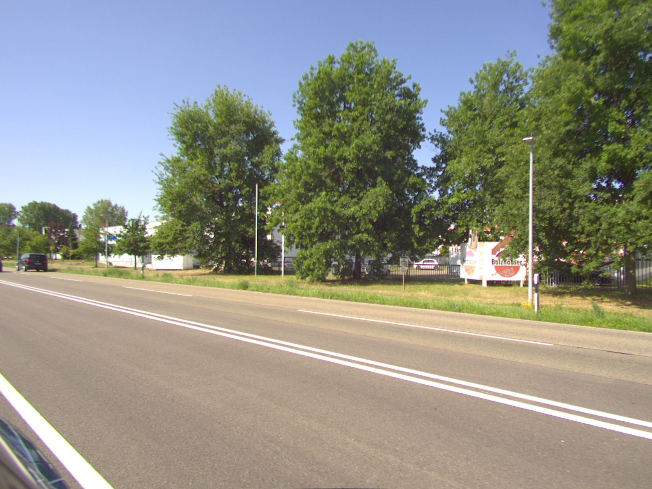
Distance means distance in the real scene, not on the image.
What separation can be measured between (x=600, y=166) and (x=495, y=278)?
8899mm

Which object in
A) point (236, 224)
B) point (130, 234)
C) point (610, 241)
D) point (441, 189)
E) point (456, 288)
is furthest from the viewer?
point (130, 234)

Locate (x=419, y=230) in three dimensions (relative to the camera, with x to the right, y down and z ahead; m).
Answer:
(5.48, -0.82, 23.45)

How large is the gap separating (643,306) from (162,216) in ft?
114

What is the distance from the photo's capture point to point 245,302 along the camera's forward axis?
43.8 ft

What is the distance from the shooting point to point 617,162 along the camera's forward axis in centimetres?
1364

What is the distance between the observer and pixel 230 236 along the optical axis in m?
32.3

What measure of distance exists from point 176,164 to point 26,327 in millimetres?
27962

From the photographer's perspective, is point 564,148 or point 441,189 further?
point 441,189

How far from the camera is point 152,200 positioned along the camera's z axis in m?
36.7

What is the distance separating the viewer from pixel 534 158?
15.2 metres

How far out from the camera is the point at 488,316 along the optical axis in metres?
10.3

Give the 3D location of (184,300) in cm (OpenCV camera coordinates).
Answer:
(-469, 180, 1379)

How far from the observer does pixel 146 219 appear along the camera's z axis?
50.7m

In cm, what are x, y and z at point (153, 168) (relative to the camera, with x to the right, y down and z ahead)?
(-1332, -568, 3211)

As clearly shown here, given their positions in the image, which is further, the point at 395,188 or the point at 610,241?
the point at 395,188

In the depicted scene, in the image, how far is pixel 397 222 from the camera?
2350 centimetres

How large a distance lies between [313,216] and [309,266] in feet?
9.79

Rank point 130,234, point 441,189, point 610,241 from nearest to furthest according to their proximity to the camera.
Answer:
1. point 610,241
2. point 441,189
3. point 130,234

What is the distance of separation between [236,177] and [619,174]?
2515cm

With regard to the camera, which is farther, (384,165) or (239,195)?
(239,195)

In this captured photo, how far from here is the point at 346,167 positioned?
73.1 ft

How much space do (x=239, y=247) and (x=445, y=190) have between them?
1767 cm
